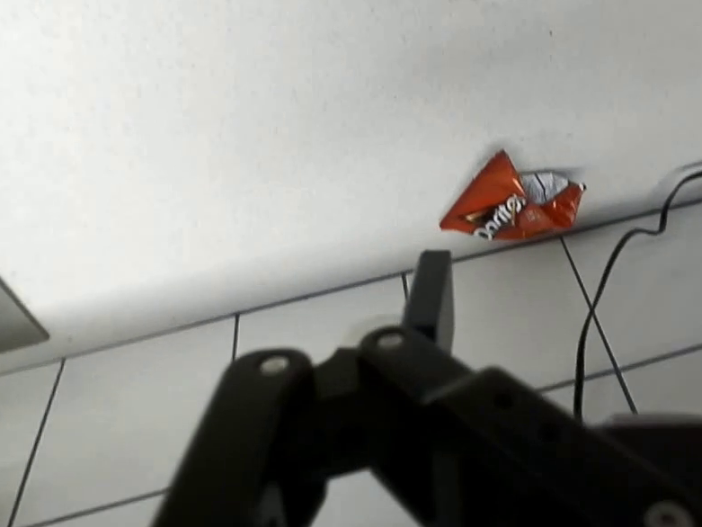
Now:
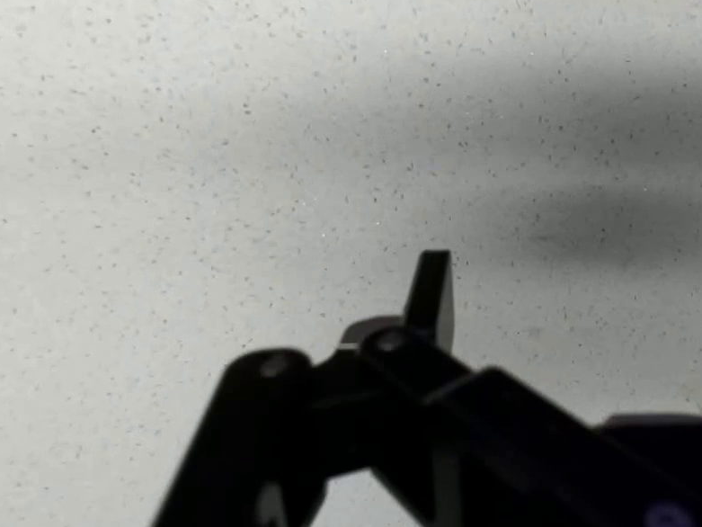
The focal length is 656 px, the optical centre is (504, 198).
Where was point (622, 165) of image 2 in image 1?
out of view
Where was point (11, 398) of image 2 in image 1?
[72, 54]
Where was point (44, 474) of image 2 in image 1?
[120, 114]
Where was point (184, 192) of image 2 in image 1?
out of view
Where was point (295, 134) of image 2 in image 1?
out of view
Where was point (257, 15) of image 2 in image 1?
out of view
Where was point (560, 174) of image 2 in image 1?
out of view
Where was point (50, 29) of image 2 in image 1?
out of view
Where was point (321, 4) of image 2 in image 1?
out of view
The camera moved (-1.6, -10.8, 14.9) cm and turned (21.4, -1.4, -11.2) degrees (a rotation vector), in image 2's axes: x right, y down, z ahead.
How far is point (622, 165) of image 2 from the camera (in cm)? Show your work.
In image 1: out of view, so can't triangulate
Depth ~ 42.2 cm
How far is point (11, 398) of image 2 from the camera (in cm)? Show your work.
In image 1: (72, 54)
Lens distortion: small
With the camera's turn undone = (72, 54) rotated by (-21.4, 1.4, 11.2) degrees = (119, 225)
Parallax in y = 225 - 398 = -173 px
Pixels from centre = 225 - 198 = 27 px
Depth = (focal length * move down - pixels from centre * move ahead) / parallax = (656 * (-10.8) - 27 * 14.9) / (-173) = (-7084.8 - 402.3) / (-173) = -7487.1 / (-173) = 43.3 cm
